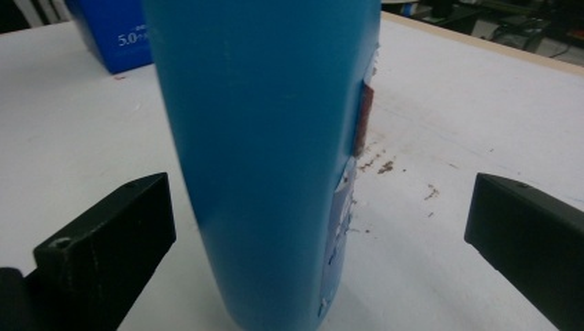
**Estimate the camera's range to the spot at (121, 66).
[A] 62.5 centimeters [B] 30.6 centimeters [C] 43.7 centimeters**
B

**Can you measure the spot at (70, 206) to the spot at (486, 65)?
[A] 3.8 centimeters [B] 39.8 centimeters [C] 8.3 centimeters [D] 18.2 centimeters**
B

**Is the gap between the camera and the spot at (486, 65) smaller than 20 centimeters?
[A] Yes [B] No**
B

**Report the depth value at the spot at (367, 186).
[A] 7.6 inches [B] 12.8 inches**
A

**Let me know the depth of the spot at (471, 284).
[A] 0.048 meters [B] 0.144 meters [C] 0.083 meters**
B

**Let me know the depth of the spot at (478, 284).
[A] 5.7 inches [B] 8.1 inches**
A

